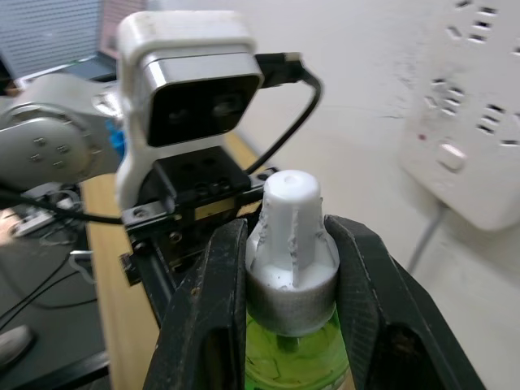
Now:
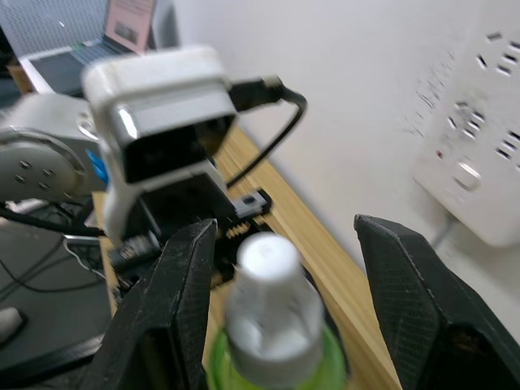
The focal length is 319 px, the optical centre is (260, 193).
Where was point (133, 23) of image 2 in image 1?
hidden
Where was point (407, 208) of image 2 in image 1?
[399, 198]
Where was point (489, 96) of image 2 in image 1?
[465, 68]
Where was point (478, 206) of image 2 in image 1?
[466, 189]
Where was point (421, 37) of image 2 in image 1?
[395, 17]
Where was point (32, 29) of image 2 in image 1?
[28, 50]
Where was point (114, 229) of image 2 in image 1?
moved
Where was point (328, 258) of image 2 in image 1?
hidden
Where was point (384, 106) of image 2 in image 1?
[366, 93]
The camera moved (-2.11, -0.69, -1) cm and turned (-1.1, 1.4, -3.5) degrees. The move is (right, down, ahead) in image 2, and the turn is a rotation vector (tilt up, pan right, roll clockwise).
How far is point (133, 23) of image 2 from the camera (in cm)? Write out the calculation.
Match in image 1: hidden, so can't triangulate
Depth: about 82.1 cm
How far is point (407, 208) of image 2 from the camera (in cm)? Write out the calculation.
Match in image 1: (399, 198)
Lens distortion: small
With the camera's turn undone = (399, 198) rotated by (1.1, -1.4, 3.5) degrees = (389, 200)
Shift in x = 389 - 407 = -18 px
Pixels from centre = 389 - 260 = 129 px
Depth = (focal length * move right - pixels from centre * move ahead) / shift = (319 * (-2.11) - 129 * (-1)) / (-18) = (-673.09 - (-129)) / (-18) = -544.09 / (-18) = 30.2 cm
